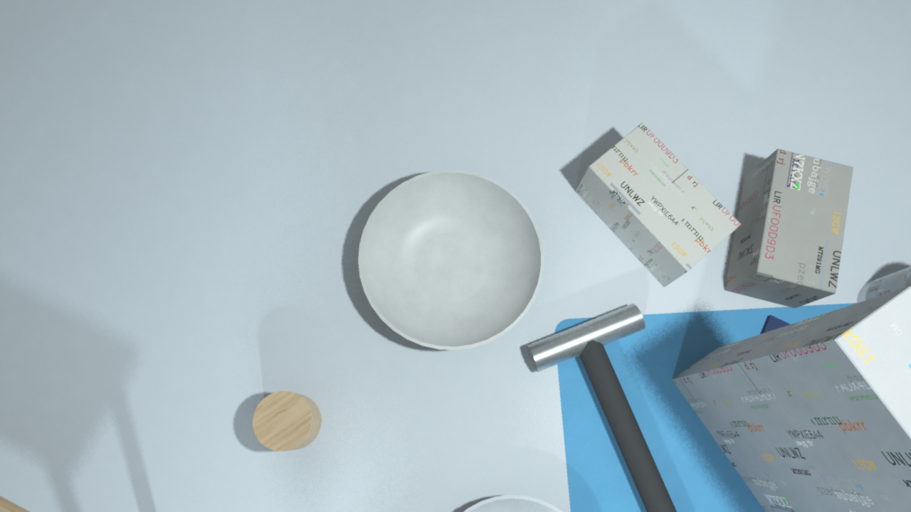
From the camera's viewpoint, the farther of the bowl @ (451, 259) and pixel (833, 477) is the bowl @ (451, 259).
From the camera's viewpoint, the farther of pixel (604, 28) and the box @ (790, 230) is pixel (604, 28).
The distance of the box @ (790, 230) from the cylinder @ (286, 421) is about 47.6 cm.
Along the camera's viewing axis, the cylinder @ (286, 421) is 62.3 cm out.
